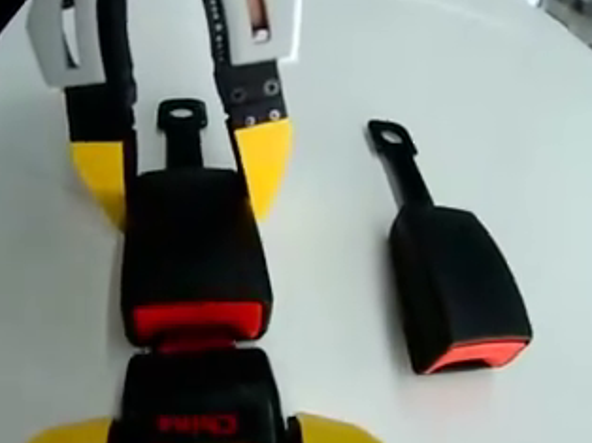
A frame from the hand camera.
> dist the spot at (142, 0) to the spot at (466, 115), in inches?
12.7 inches
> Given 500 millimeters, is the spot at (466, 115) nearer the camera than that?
yes
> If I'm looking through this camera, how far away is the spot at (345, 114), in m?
0.253 meters
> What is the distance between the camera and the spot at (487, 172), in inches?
9.8 inches
